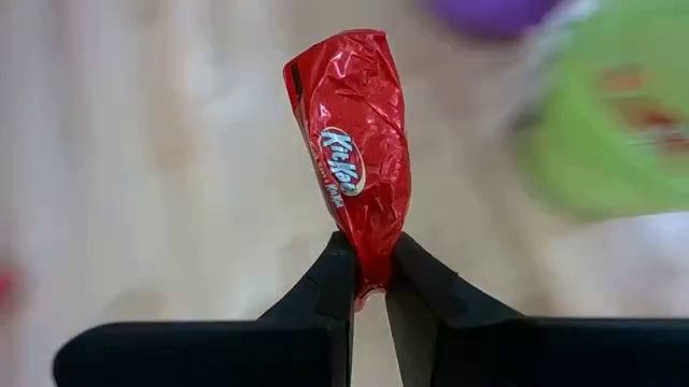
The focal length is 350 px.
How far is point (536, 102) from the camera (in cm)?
29.5
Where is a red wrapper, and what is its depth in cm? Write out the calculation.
Pixel: (340, 76)
Endpoints: (328, 39), (394, 243)
Apparent size = √((394 − 328)² + (243 − 39)²) = 214 px
Real size ≈ 5.9 cm
Distance from the camera = focal length × real size / apparent size = 350 × 5.9 / 214 = 9.6 cm
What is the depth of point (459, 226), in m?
0.261
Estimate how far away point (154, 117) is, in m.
0.272
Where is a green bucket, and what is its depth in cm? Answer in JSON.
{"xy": [604, 154], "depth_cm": 20.4}
